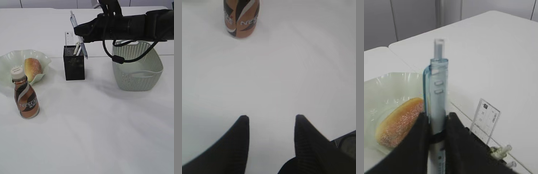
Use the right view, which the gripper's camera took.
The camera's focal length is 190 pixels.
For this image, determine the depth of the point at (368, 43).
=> Estimated at 1.054 m.
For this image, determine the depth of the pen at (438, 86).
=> Estimated at 0.105 m.
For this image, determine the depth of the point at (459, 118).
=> Estimated at 0.418 m.
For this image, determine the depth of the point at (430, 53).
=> Estimated at 0.649 m.
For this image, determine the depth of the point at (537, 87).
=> Estimated at 0.500 m.
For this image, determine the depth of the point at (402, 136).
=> Estimated at 0.330 m.
